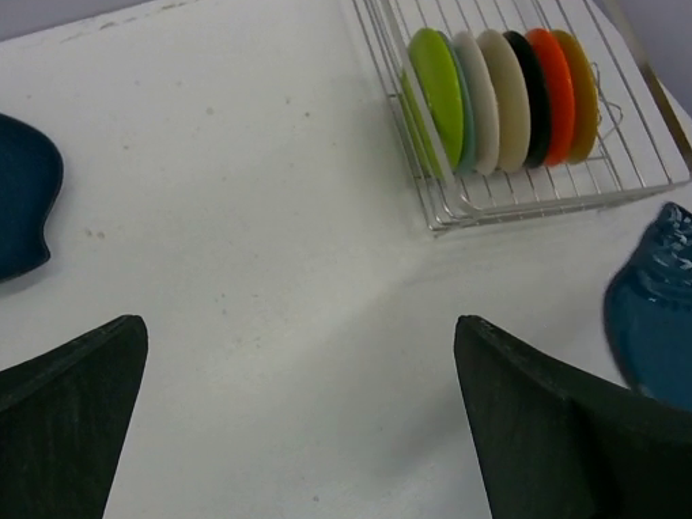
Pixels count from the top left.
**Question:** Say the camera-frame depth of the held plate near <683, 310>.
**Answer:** 64.3 centimeters

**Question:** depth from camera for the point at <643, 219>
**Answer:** 69.0 centimeters

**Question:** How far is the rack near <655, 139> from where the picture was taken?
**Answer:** 75.3 centimeters

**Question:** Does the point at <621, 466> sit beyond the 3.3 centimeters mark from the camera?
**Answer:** yep

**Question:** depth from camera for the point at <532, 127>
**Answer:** 53.7 centimeters

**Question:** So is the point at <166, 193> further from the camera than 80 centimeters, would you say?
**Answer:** nope

